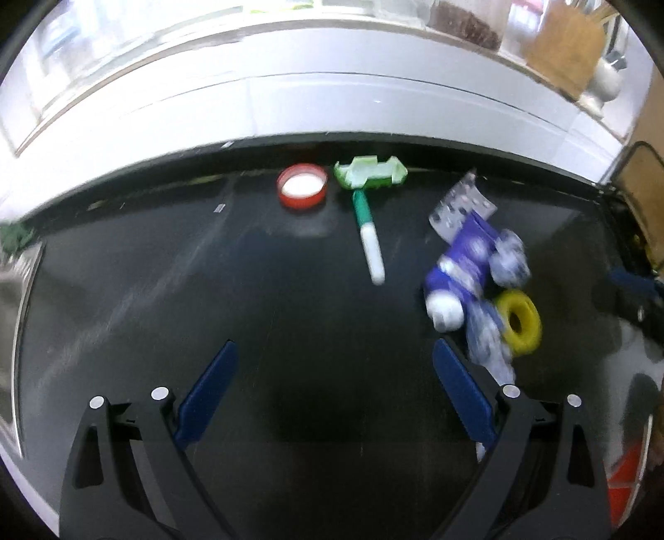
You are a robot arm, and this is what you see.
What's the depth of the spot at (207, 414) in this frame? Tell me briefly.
3 in, roughly.
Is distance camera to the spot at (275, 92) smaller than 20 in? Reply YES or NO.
YES
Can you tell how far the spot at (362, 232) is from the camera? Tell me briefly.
Roughly 9 in from the viewpoint.
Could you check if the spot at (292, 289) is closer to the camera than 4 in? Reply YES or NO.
NO
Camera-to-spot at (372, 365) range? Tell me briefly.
Roughly 7 in.
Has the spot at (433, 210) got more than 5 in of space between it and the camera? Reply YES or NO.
YES
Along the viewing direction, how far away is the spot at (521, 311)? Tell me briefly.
Maybe 8 in.
